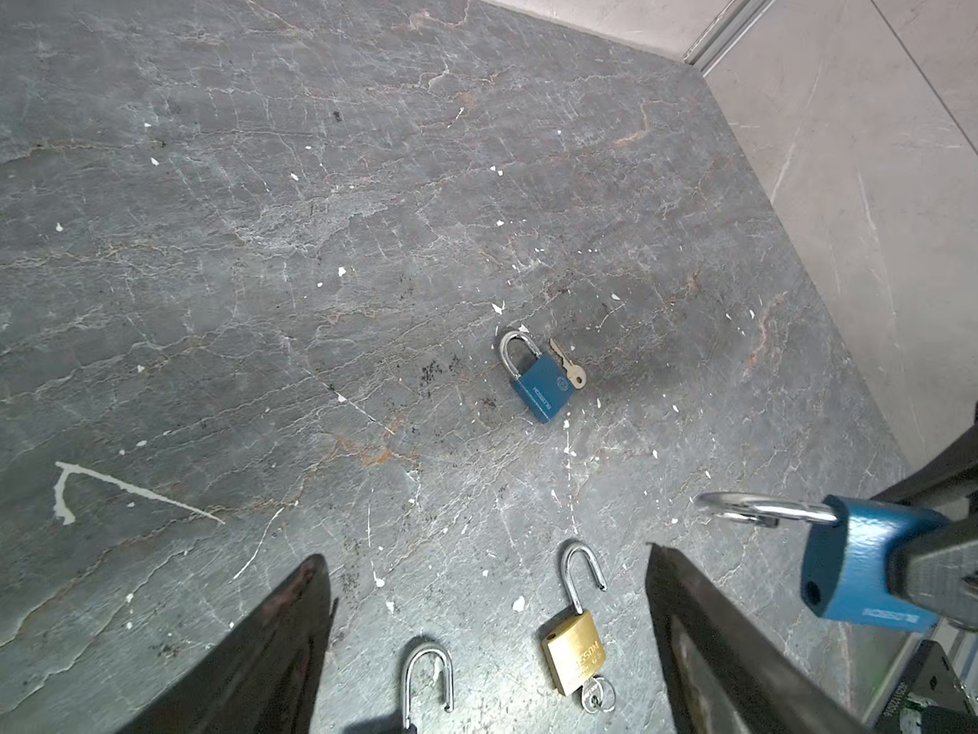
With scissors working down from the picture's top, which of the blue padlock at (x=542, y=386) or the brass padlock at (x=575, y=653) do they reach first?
the blue padlock
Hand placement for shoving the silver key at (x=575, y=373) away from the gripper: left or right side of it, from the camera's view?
left
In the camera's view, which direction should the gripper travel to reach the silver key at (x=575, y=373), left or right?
right
